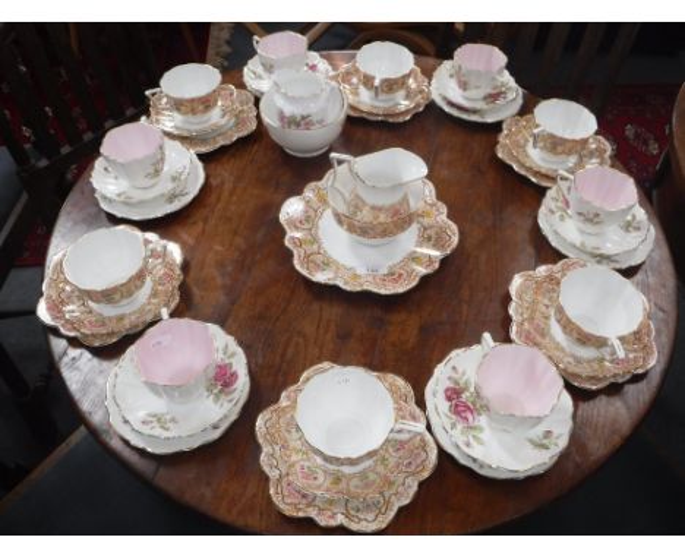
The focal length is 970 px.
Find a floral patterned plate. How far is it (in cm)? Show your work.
Position in the image: (337, 483)
Endpoints: (259, 460), (432, 471)
Apparent size = √((432 − 259)² + (471 − 460)²) = 173 px
Physical size ≈ 15.6 cm
Distance from the camera = focal length × physical size ÷ apparent size = 970 × 15.6 ÷ 173 = 87.5 cm
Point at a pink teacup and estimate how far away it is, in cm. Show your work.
Position in the image: (517, 385)
Endpoints: (486, 334), (539, 422)
Apparent size = √((539 − 486)² + (422 − 334)²) = 103 px
Physical size ≈ 9.7 cm
Distance from the camera = focal length × physical size ÷ apparent size = 970 × 9.7 ÷ 103 = 91.3 cm
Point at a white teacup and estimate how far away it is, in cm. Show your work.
Position in the image: (349, 414)
Endpoints: (297, 401), (423, 430)
Apparent size = √((423 − 297)² + (430 − 401)²) = 129 px
Physical size ≈ 12.1 cm
Distance from the camera = focal length × physical size ÷ apparent size = 970 × 12.1 ÷ 129 = 91.0 cm
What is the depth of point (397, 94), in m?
1.230
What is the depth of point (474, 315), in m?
1.004
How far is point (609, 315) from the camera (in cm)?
99.1
